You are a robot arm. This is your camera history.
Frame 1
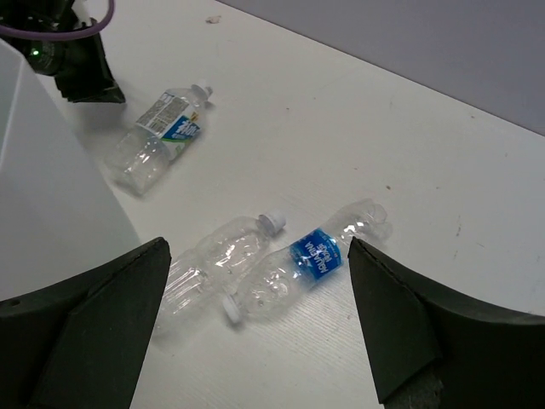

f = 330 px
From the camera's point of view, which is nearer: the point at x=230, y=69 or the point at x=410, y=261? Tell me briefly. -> Looks like the point at x=410, y=261.
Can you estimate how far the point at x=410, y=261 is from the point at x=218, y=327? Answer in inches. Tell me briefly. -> The distance is about 10.4 inches.
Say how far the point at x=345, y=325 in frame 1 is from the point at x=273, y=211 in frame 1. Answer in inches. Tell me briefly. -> Around 7.0 inches, point to point.
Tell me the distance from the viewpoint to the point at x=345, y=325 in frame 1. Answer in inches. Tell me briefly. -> About 16.1 inches from the camera.
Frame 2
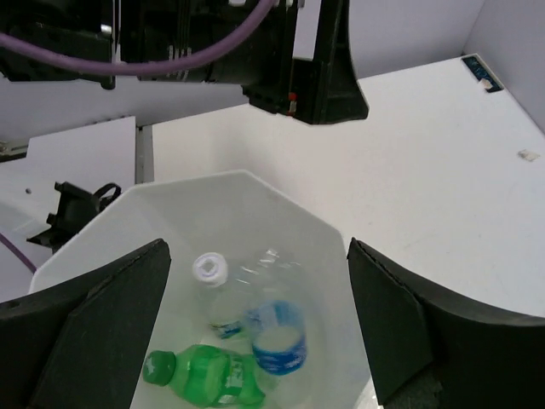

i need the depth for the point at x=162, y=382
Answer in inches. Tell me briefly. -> I'd say 11.2 inches.
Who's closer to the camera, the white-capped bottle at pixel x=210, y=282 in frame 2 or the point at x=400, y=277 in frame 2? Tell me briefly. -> The point at x=400, y=277 in frame 2, I think.
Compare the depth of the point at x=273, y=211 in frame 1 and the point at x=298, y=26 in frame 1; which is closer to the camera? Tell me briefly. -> The point at x=273, y=211 in frame 1 is in front.
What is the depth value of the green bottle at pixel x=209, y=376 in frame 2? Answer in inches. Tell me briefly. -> The camera is 11.7 inches from the green bottle at pixel x=209, y=376 in frame 2.
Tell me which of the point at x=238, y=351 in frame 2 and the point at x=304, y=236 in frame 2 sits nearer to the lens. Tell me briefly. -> Looks like the point at x=304, y=236 in frame 2.
